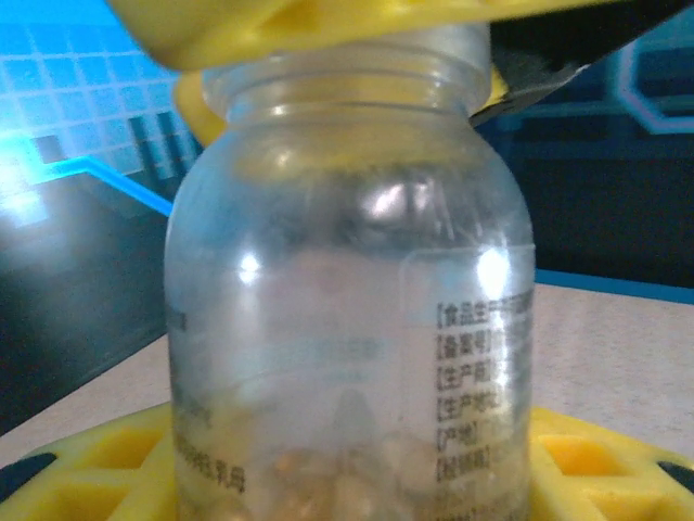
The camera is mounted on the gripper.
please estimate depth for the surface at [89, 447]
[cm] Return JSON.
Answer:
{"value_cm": 6.5}
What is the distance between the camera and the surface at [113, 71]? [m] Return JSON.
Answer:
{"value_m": 0.511}
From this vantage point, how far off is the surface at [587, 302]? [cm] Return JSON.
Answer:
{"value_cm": 55.1}
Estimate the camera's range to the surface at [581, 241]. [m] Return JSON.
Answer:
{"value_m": 0.617}
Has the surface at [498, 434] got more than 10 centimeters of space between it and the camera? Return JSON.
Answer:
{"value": false}
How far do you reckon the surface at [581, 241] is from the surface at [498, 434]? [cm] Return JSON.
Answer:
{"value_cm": 65.3}
